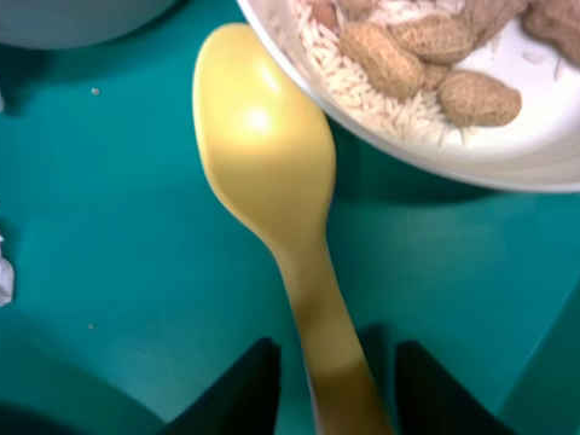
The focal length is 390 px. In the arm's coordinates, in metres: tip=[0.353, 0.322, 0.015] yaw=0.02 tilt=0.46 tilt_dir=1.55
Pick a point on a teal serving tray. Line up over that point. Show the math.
Teal serving tray: pixel (531, 283)
Spot straight below the gripper: (334, 356)
Offset right in the picture ≈ 0.057 m
Offset up in the picture ≈ 0.016 m
Picture right, in the arm's axes = (cos(yaw), sin(yaw)) = (cos(0.02), sin(0.02)) = (1.000, 0.020)
Picture up, in the arm's axes = (-sin(yaw), cos(yaw)) = (-0.020, 1.000)
Move = offset right × picture right + offset up × picture up = 0.057 × (1.000, 0.020) + 0.016 × (-0.020, 1.000) = (0.057, 0.017) m
New position = tip + move = (0.353, 0.322) + (0.057, 0.017) = (0.410, 0.339) m
Distance to move = √(0.057² + 0.017²) = 0.059 m
Lined up before moving (within 0.02 m)? 0.059 ≥ 0.02, so no
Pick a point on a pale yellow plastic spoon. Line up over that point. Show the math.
Pale yellow plastic spoon: pixel (265, 144)
Spot straight below the gripper: (334, 356)
Offset right in the picture ≈ -0.018 m
Offset up in the picture ≈ 0.052 m
Picture right, in the arm's axes = (cos(yaw), sin(yaw)) = (cos(0.02), sin(0.02)) = (1.000, 0.020)
Picture up, in the arm's axes = (-sin(yaw), cos(yaw)) = (-0.020, 1.000)
Move = offset right × picture right + offset up × picture up = -0.018 × (1.000, 0.020) + 0.052 × (-0.020, 1.000) = (-0.019, 0.052) m
New position = tip + move = (0.353, 0.322) + (-0.019, 0.052) = (0.334, 0.374) m
Distance to move = √((-0.019)² + 0.052²) = 0.055 m
Lined up before moving (within 0.02 m)? 0.055 ≥ 0.02, so no
